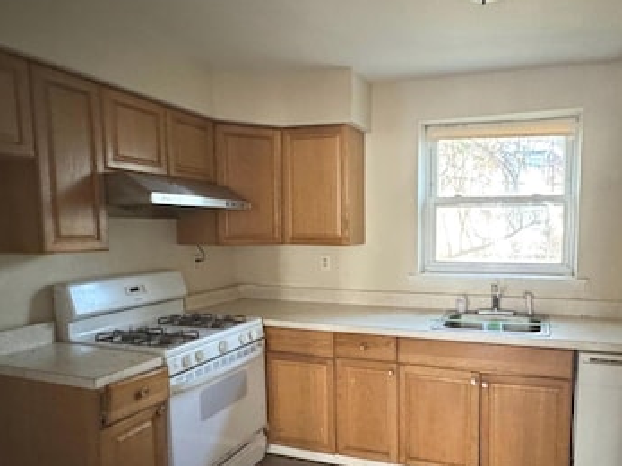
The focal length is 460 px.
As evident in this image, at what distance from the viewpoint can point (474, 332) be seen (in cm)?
232

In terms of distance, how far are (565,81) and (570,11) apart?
2.45 feet

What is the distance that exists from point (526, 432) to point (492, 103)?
6.47 ft

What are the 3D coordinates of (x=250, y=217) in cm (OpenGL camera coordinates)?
(-36, 9, -321)

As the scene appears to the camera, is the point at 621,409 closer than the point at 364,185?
Yes

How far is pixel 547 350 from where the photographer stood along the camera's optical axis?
2154mm

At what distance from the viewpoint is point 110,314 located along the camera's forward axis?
8.66ft

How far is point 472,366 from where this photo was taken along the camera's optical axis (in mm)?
2327

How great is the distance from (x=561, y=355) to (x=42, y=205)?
2475 mm

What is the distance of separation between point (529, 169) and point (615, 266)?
2.61ft

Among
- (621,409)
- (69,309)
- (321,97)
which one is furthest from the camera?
(321,97)

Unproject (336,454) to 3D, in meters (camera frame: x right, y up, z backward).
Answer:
(0.17, -1.35, -2.73)

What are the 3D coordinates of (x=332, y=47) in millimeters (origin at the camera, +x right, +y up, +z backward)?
(151, 999, -2625)

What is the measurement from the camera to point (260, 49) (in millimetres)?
2739

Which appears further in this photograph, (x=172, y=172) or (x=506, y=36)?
(x=172, y=172)

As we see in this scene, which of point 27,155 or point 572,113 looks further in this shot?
point 572,113

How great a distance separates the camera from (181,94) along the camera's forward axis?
2.88 meters

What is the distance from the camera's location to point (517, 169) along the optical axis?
282 cm

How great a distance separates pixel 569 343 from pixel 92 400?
2118mm

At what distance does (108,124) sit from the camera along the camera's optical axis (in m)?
2.50

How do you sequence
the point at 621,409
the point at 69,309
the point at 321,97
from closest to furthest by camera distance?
1. the point at 621,409
2. the point at 69,309
3. the point at 321,97

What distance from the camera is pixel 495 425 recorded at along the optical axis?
2280mm

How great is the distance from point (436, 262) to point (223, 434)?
1674mm
